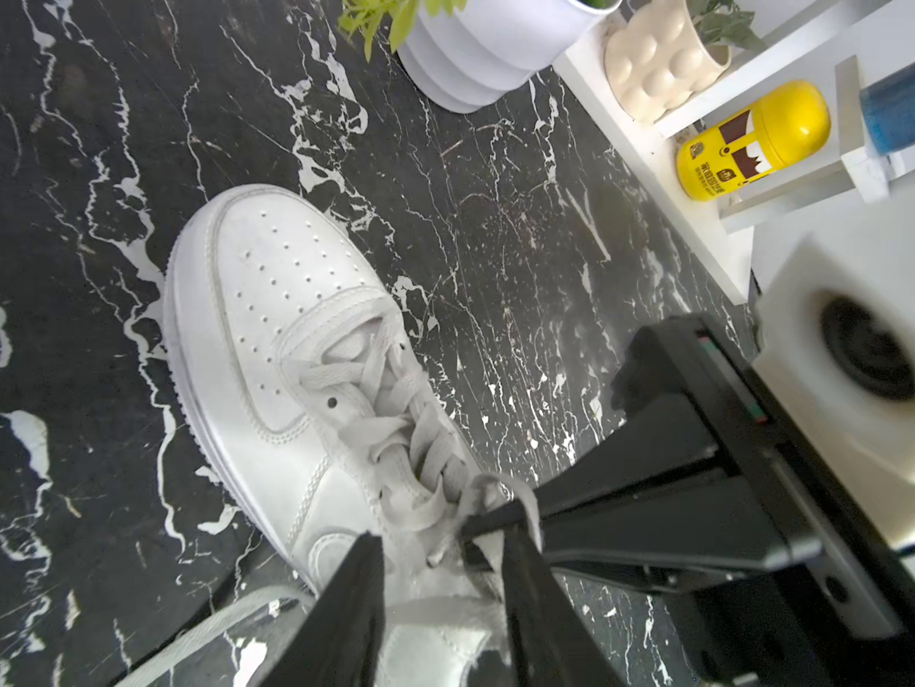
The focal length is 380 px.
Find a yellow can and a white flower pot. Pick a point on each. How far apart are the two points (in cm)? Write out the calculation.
Yellow can: at (777, 132), depth ≈ 37.5 cm
White flower pot: at (659, 63), depth ≈ 36.6 cm
Gap across the image ≈ 13.4 cm
Depth gap = 37.5 − 36.6 = 0.9 cm
Straight-line distance = √(gap across the image² + depth gap²) = √(13.4² + 0.9²) = 13.4 cm
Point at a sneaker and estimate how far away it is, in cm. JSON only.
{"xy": [335, 449], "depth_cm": 14.7}
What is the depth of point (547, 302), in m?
0.32
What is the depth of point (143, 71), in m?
0.19
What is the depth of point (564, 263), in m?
0.34
